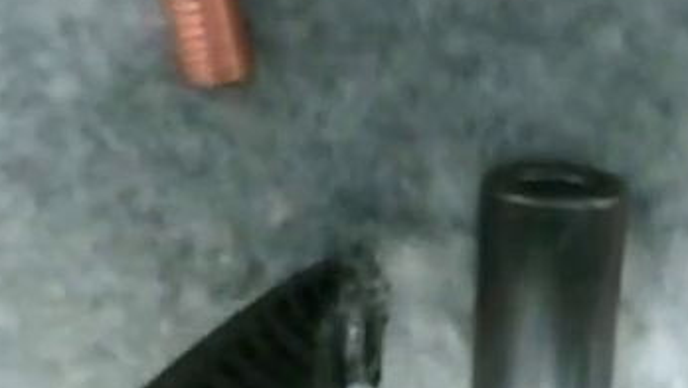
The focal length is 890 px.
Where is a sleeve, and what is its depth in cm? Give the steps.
Pixel: (546, 315)
Endpoints: (473, 314), (615, 320)
Apparent size = sqrt((615 - 473)**2 + (320 - 314)**2) = 142 px
Actual size ~ 1.8 cm
Depth = focal length * actual size / apparent size = 890 * 1.8 / 142 = 11.3 cm
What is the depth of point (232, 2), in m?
0.11
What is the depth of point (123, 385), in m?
0.12
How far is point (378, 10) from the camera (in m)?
0.11
